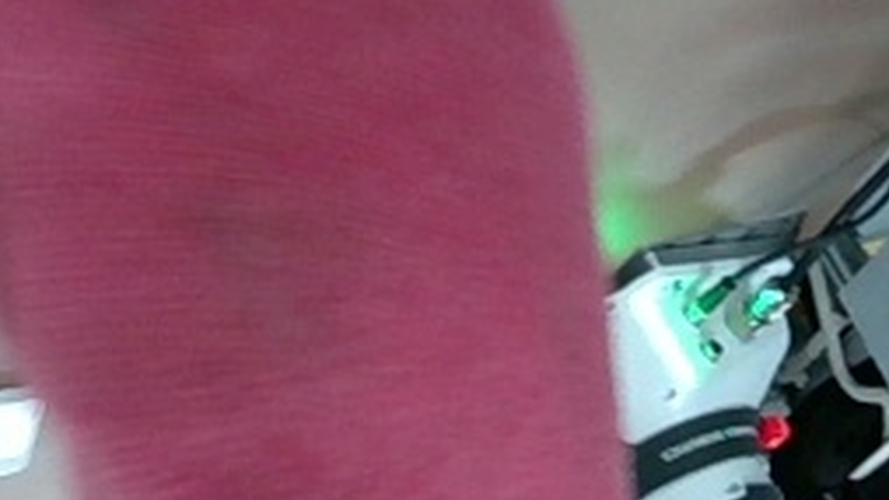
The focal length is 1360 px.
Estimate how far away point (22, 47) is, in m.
0.231
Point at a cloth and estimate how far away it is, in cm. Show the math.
Location: (316, 351)
Endpoints: (28, 383), (602, 314)
Size in the image = √((602 − 28)² + (383 − 314)²) = 578 px
Actual size ≈ 9.8 cm
Depth = focal length × actual size ÷ size in the image = 1360 × 9.8 ÷ 578 = 23.1 cm
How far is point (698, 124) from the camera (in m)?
0.843
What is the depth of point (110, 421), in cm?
20.6
